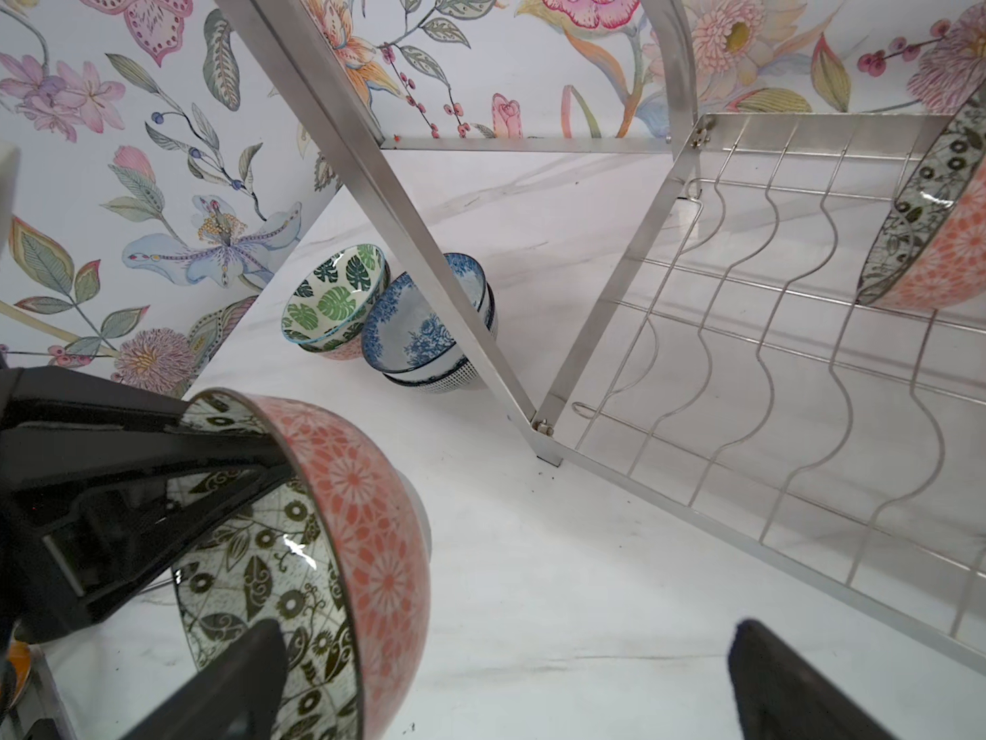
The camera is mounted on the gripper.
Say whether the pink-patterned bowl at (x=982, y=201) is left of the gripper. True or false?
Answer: False.
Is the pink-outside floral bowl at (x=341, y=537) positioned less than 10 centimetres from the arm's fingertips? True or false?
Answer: True.
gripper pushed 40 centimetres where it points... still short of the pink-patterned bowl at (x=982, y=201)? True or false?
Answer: False.
